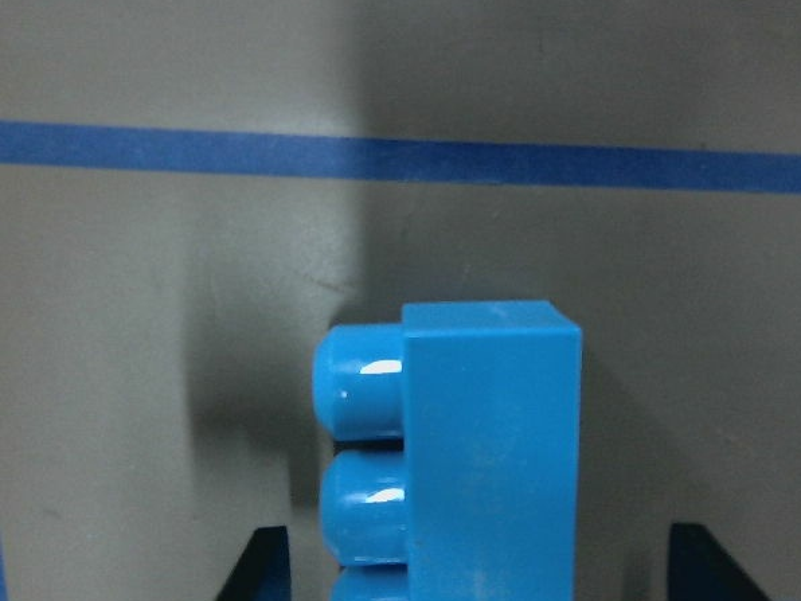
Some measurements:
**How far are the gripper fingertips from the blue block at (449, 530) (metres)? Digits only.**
0.027

